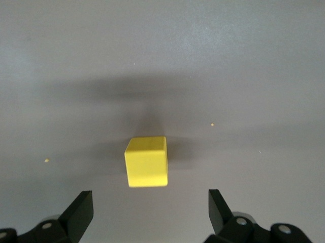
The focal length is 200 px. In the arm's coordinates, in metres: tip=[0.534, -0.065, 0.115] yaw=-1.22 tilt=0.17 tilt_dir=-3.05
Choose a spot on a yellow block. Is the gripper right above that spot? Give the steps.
Yellow block: at (147, 161)
Spot straight below the gripper: (156, 155)
Error right in the image ~ -0.012 m
Error up in the image ~ -0.009 m
Image right, in the arm's axes = (cos(yaw), sin(yaw)) = (cos(-1.22), sin(-1.22)) = (0.344, -0.939)
Image up, in the arm's axes = (-sin(yaw), cos(yaw)) = (0.939, 0.344)
Move = error right * image right + error up * image up = -0.012 * (0.344, -0.939) + (-0.009) * (0.939, 0.344) = (-0.013, 0.008) m
Goal = tip + move = (0.534, -0.065) + (-0.013, 0.008) = (0.521, -0.057) m
Length of the move = sqrt((-0.013)**2 + 0.008**2) = 0.015 m
Lined up (within 0.02 m)? 0.015 < 0.02, so yes
